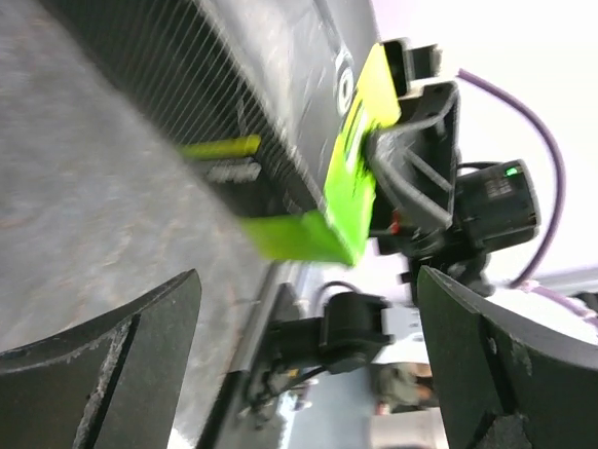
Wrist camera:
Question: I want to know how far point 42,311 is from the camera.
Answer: 0.265m

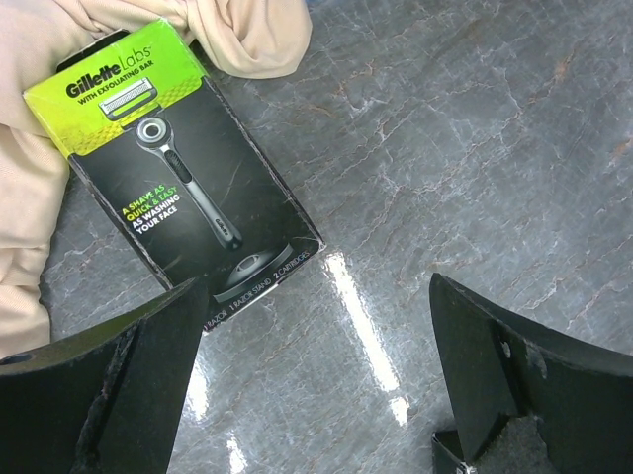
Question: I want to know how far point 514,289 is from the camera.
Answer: 0.353m

